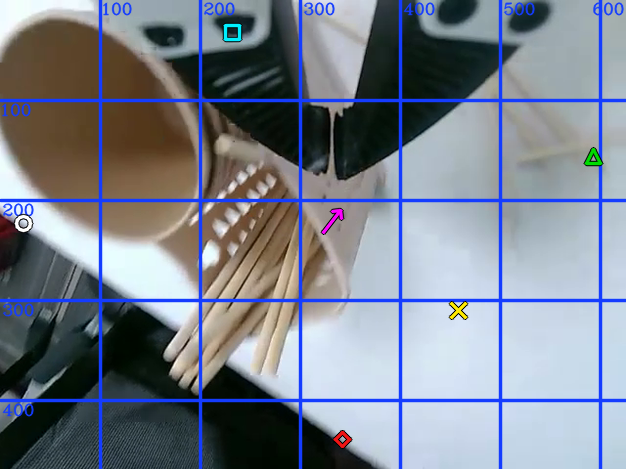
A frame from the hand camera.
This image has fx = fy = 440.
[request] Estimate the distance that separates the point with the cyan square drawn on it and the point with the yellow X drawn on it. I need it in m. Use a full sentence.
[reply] The point with the yellow X drawn on it lies at a distance from the point with the cyan square drawn on it of about 0.322 m.
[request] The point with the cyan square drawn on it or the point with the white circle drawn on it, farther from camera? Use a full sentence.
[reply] Of the point with the cyan square drawn on it and the point with the white circle drawn on it, the one sitting further away is the point with the white circle drawn on it.
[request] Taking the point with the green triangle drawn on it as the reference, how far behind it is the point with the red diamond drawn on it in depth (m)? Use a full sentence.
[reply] The range offset of the point with the red diamond drawn on it beyond the point with the green triangle drawn on it is 0.194 m.
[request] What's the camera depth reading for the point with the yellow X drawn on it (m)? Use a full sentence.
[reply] The camera sees the point with the yellow X drawn on it at a depth of 0.352 m.
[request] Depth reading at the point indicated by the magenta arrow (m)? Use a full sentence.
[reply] The point indicated by the magenta arrow has a depth from the camera of 0.207 m.
